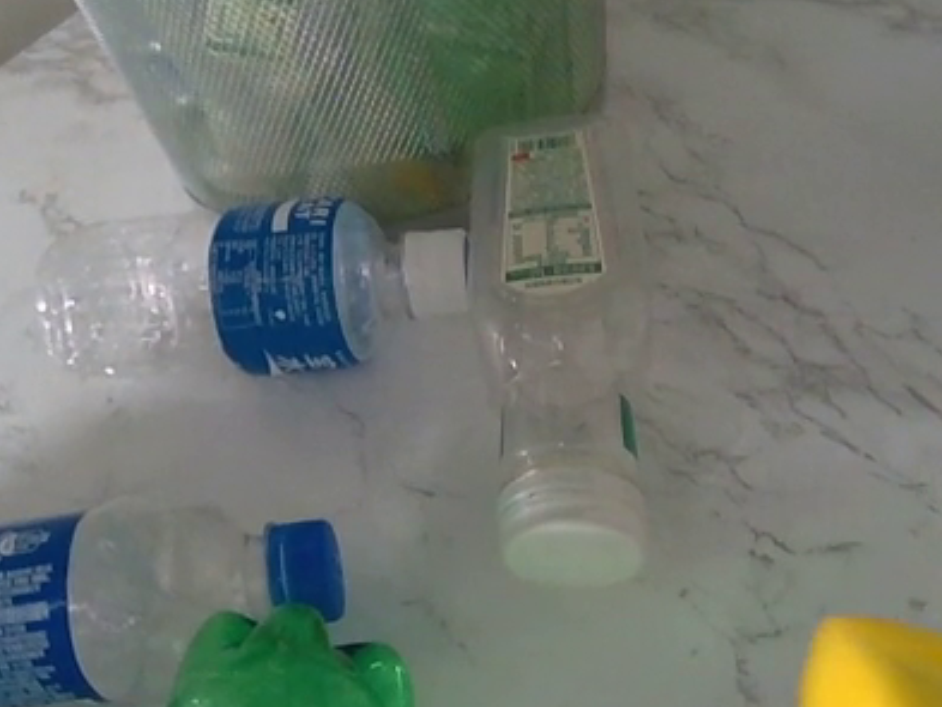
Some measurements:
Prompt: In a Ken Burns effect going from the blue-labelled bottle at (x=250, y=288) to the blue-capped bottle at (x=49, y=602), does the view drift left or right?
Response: Left

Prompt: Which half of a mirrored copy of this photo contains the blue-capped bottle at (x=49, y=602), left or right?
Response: Right

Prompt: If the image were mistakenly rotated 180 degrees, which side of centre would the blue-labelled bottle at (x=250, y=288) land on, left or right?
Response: Right

